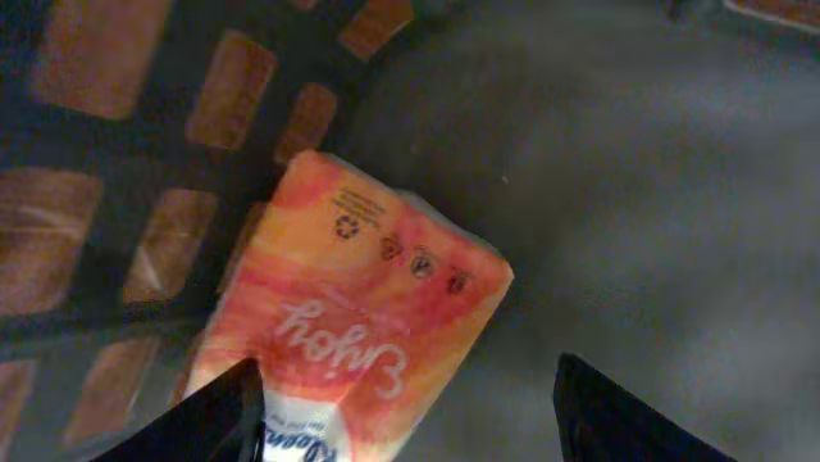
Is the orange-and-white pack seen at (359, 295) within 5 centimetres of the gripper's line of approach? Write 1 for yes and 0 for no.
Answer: 1
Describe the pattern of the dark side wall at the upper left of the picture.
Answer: A grid of rectangular openings
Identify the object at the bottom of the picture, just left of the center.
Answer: It is a small orange, red and white pack that looks like a packet of tissues.
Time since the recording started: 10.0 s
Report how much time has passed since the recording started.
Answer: 10.0 s have passed since the recording started.
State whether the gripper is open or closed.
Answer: The gripper is open, with its two dark fingers spread apart.
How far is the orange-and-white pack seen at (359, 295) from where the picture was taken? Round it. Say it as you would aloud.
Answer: nine centimetres
